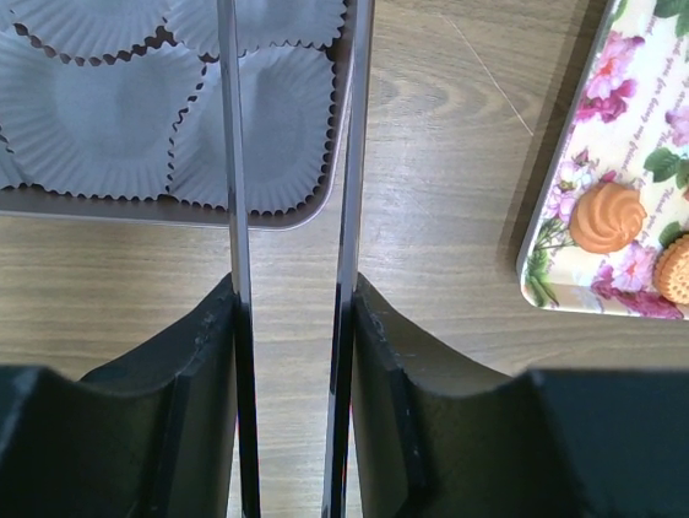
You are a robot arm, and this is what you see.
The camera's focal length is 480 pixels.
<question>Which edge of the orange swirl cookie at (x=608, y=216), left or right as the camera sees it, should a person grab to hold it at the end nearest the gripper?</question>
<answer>left</answer>
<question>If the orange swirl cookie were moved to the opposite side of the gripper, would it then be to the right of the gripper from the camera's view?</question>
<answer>no</answer>
